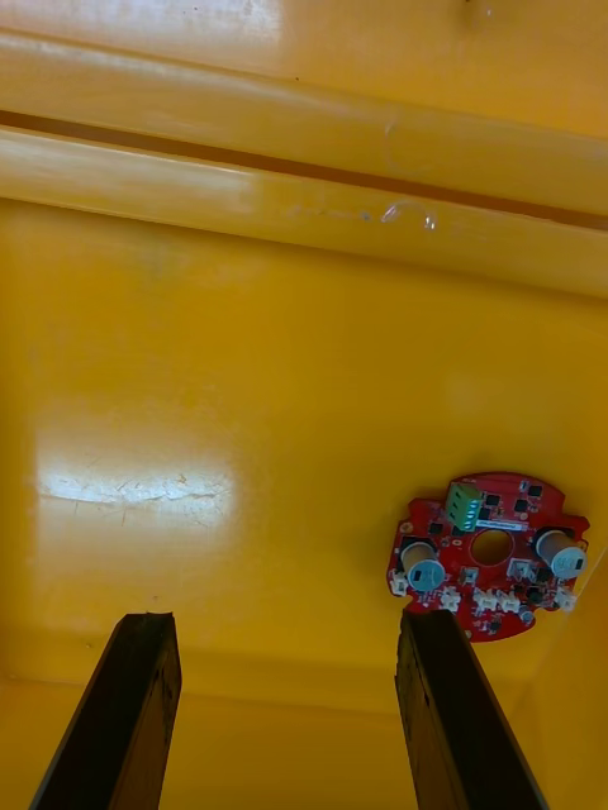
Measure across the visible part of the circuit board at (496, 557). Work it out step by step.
Actual size ≈ 7.9 cm
Edge pixels: (396, 530), (574, 578)
Apparent size = √((574 − 396)² + (578 − 530)²) = 184 px
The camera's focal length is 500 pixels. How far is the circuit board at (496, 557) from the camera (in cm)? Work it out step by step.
Depth = focal length × actual size ÷ apparent size = 500 × 7.9 ÷ 184 = 21.5 cm
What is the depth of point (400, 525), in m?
0.22
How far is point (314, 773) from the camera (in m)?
0.27
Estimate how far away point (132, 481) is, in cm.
22.3
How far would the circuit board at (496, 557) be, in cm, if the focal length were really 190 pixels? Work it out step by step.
Depth = focal length × actual size ÷ apparent size = 190 × 7.9 ÷ 184 = 8.2 cm
